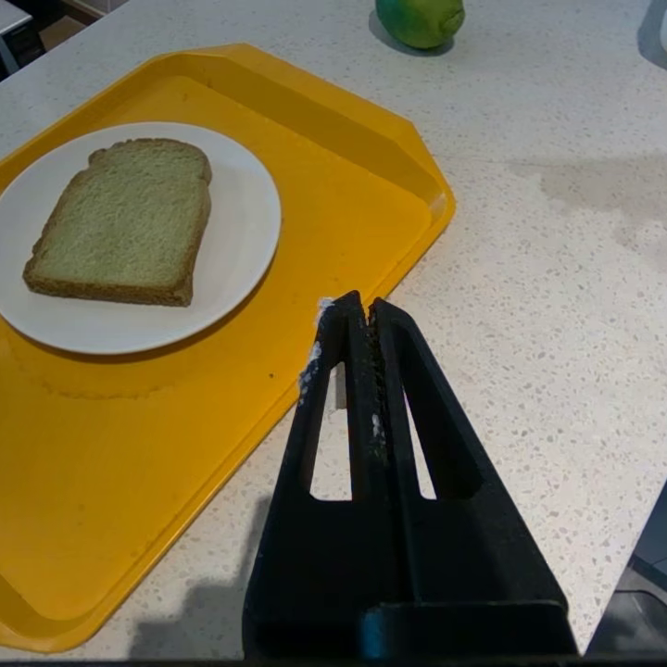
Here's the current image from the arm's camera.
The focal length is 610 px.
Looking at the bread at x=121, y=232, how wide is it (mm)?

102

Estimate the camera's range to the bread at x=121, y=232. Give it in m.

0.393

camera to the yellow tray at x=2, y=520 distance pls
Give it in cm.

32.5

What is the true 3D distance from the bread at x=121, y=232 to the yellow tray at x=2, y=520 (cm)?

18.5

